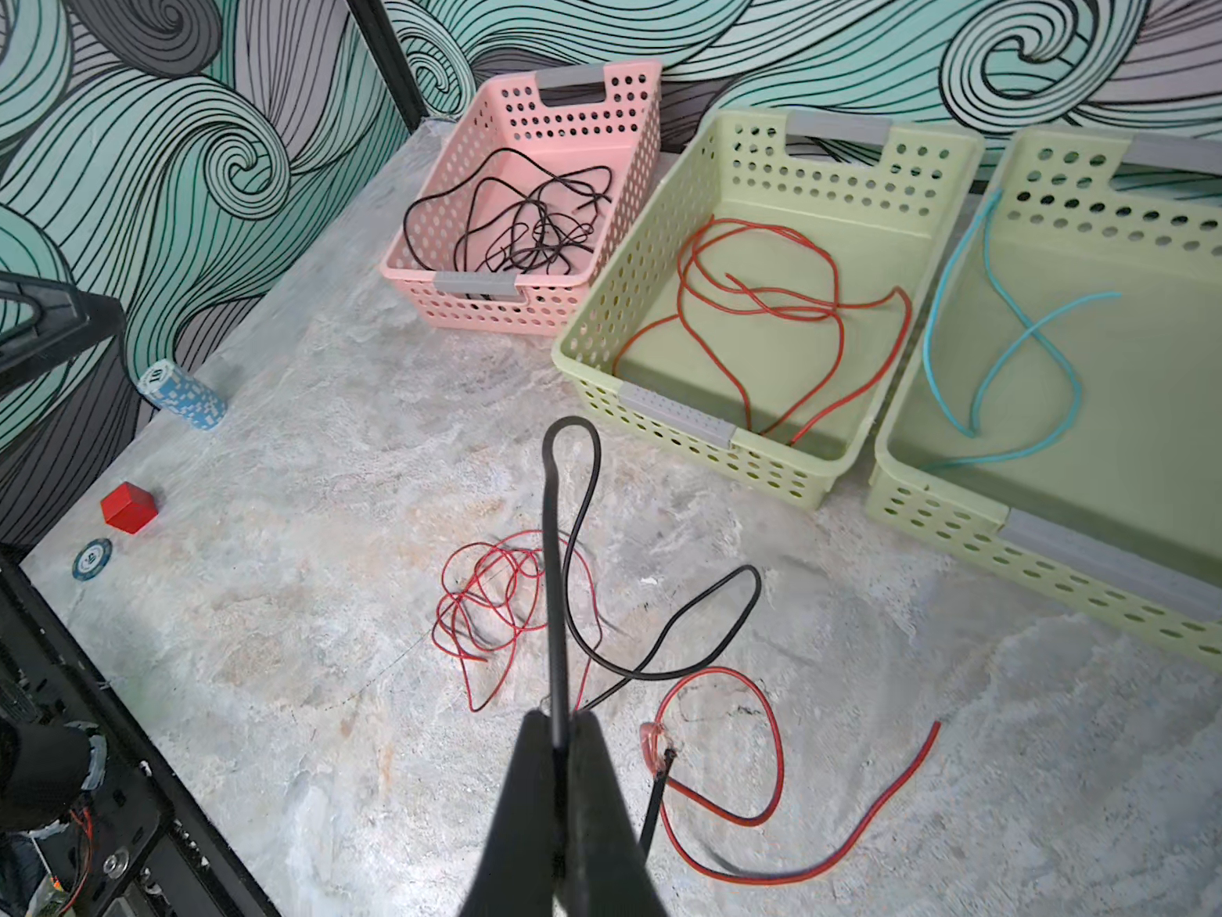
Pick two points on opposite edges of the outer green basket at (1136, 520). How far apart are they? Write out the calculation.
Physical span: about 30.1 cm
Edges: (1077, 609), (1119, 132)
Span in pixels = sqrt((1119 - 1077)^2 + (609 - 132)^2) = 479 px
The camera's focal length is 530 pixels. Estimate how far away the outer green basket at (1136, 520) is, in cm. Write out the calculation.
Depth = focal length * physical span / span in pixels = 530 * 30.1 / 479 = 33.3 cm
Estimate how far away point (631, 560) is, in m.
0.384
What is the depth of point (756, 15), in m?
0.491
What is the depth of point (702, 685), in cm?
33.4
